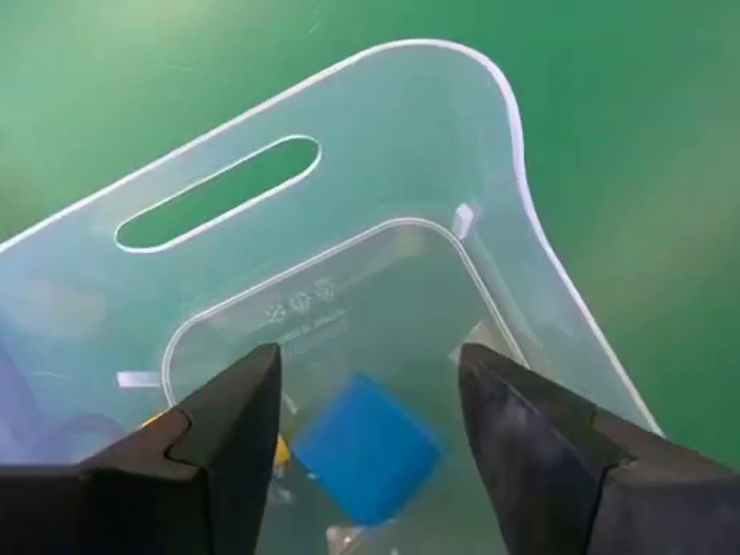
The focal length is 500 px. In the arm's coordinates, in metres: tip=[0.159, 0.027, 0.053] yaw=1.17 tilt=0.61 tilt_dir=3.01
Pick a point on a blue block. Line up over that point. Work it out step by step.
Blue block: at (366, 440)
Going straight down, the gripper lands at: (395, 381)
Gap right in the picture ~ -0.008 m
Gap up in the picture ~ -0.017 m
Picture right, in the arm's axes = (cos(yaw), sin(yaw)) = (cos(1.17), sin(1.17)) = (0.390, 0.921)
Picture up, in the arm's axes = (-sin(yaw), cos(yaw)) = (-0.921, 0.390)
Move = gap right * picture right + gap up * picture up = -0.008 * (0.390, 0.921) + (-0.017) * (-0.921, 0.390) = (0.013, -0.014) m
Target = tip + move = (0.159, 0.027) + (0.013, -0.014) = (0.172, 0.013) m
Distance to move = sqrt(0.013**2 + (-0.014)**2) = 0.019 m
Lined up before moving (within 0.02 m)? 0.019 < 0.02, so yes
